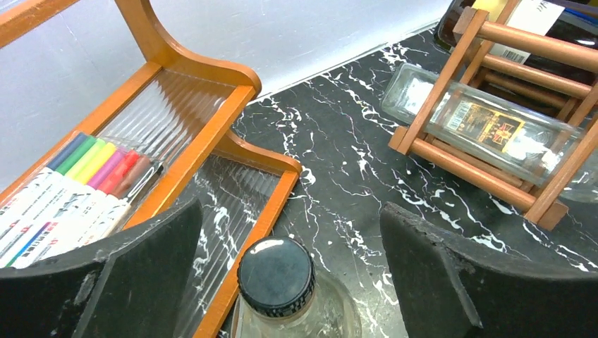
| the point at column 507, row 322 depth | 61 mm |
| the point at column 53, row 300 depth | 61 mm |
| deeper of the point at column 60, row 86 and the point at column 460, row 249 | The point at column 60, row 86 |
| excess range of the point at column 228, row 41 relative to the point at column 345, row 201 | 65 mm |
| 3D distance between the point at column 401, row 94 and the point at column 345, row 201 | 162 mm |
